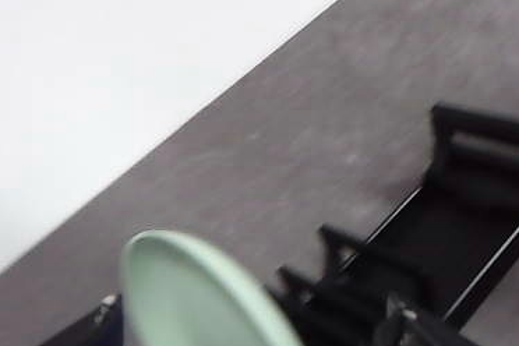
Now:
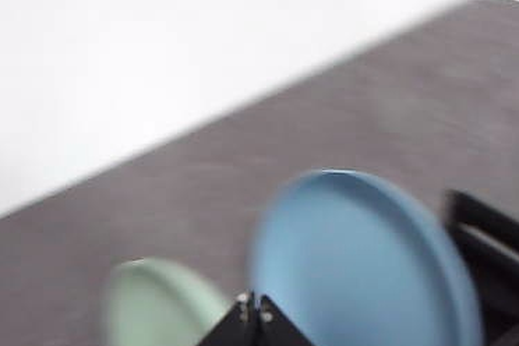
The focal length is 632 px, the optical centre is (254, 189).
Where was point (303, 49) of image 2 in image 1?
[269, 23]
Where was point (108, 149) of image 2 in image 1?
[107, 166]
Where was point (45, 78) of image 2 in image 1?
[29, 112]
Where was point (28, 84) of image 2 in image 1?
[14, 122]
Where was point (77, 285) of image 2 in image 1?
[106, 294]
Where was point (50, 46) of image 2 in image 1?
[25, 81]
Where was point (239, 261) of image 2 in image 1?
[250, 232]
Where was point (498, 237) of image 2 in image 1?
[484, 138]
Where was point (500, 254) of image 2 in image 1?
[491, 154]
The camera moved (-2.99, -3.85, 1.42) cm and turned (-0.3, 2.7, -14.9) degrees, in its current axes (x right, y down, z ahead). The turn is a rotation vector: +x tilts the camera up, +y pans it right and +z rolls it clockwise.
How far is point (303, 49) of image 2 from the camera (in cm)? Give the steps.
In image 1: (269, 23)
Lens distortion: small
With the camera's turn undone = (269, 23) rotated by (0.3, -2.7, 14.9) degrees = (282, 25)
Shift in y = 25 - 49 = -24 px
Pixels from centre = 25 - 189 = -164 px
Depth = (focal length * move down - pixels from centre * move ahead) / shift = (632 * (-3.85) - (-164) * 1.42) / (-24) = (-2433.2 - (-232.88)) / (-24) = -2200.32 / (-24) = 91.7 cm
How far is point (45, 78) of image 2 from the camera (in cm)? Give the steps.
In image 1: (29, 112)
Lens distortion: small
With the camera's turn undone = (29, 112) rotated by (0.3, -2.7, 14.9) degrees = (23, 47)
Shift in y = 47 - 78 = -31 px
Pixels from centre = 47 - 189 = -142 px
Depth = (focal length * move down - pixels from centre * move ahead) / shift = (632 * (-3.85) - (-142) * 1.42) / (-31) = (-2433.2 - (-201.64)) / (-31) = -2231.56 / (-31) = 72.0 cm
